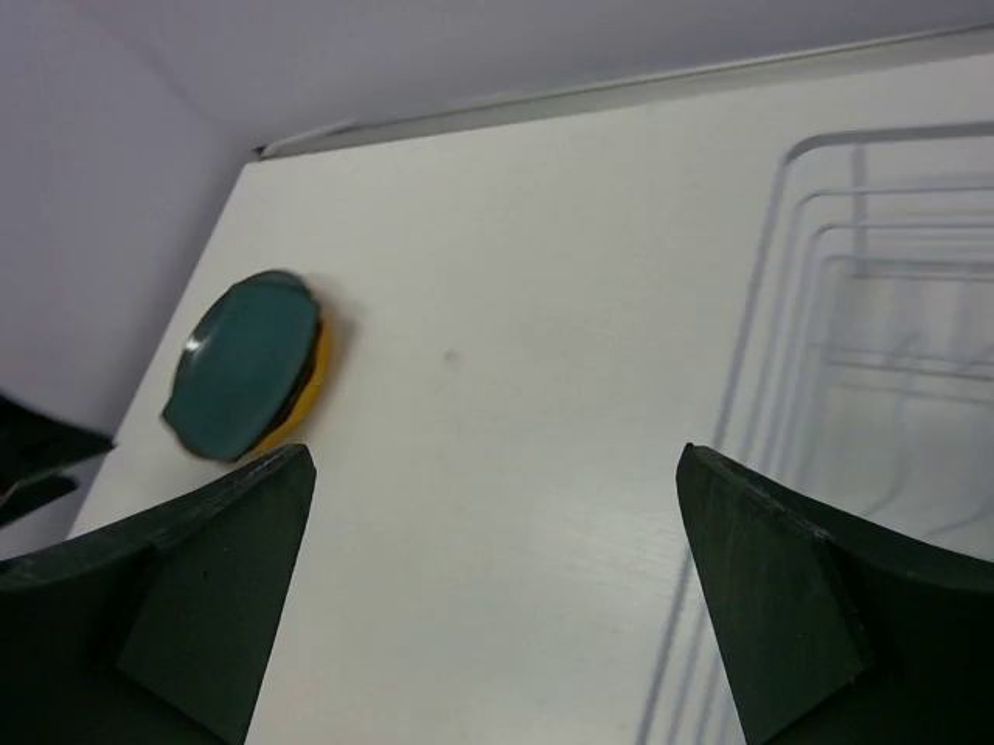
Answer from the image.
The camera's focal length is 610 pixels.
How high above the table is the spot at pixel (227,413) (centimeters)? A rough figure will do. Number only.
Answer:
4
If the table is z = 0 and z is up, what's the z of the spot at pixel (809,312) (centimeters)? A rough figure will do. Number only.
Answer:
0
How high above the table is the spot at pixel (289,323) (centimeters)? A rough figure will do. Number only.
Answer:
4
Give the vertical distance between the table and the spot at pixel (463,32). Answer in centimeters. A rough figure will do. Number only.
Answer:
8
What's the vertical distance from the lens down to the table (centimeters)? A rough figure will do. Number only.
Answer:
39
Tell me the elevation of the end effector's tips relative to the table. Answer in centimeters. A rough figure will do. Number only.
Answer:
27
